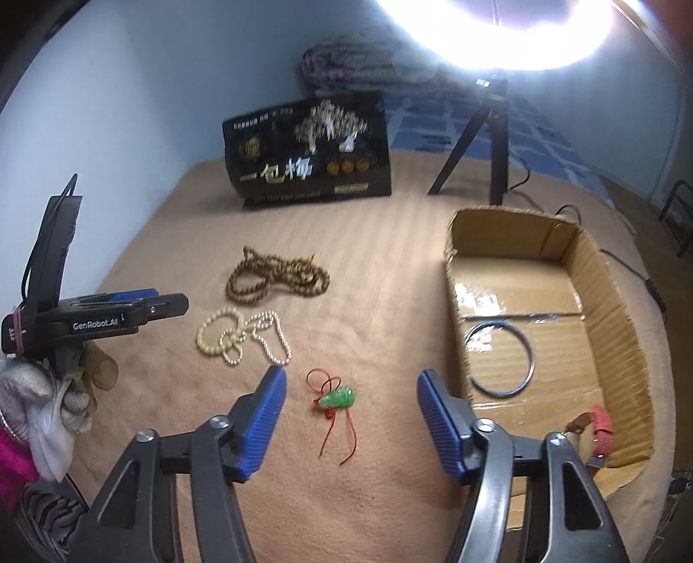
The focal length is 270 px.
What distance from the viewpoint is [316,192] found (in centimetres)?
35.7

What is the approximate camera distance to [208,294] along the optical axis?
29.9cm

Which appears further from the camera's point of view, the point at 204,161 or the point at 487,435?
the point at 204,161

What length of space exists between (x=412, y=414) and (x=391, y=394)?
2.4cm

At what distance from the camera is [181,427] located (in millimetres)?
206

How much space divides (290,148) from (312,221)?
111 millimetres

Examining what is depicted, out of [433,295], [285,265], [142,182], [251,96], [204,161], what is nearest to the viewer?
[433,295]

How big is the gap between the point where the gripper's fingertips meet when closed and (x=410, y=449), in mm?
102

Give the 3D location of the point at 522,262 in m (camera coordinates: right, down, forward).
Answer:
(0.197, -0.043, 0.253)

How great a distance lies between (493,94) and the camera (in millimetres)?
194

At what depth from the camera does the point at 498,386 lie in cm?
18.7

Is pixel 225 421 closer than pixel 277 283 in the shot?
Yes

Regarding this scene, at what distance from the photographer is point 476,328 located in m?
0.219

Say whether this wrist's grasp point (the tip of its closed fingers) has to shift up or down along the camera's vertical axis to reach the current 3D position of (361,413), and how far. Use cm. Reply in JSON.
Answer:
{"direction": "down", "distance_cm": 5.3}

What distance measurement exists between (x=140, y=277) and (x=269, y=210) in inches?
9.87

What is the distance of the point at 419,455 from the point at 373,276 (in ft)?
0.588

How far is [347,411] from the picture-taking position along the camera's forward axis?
0.202 metres

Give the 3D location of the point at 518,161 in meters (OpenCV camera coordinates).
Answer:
(0.356, -0.293, 0.419)

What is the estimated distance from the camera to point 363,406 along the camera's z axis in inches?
7.99

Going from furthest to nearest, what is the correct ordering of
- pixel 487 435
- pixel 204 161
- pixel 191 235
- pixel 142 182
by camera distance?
pixel 204 161
pixel 142 182
pixel 191 235
pixel 487 435

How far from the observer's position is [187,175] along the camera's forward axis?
0.521 m

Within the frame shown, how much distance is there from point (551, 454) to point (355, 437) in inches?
6.23

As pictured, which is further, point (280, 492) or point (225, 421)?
point (280, 492)

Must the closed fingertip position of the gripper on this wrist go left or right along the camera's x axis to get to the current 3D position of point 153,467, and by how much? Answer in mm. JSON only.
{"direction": "left", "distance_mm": 56}

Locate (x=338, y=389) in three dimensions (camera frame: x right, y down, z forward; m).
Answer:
(-0.009, 0.072, 0.210)

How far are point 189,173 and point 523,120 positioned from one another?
1.061 meters

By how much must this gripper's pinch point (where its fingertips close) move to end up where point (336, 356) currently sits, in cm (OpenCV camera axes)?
(-1.2, 1.3, 10.2)
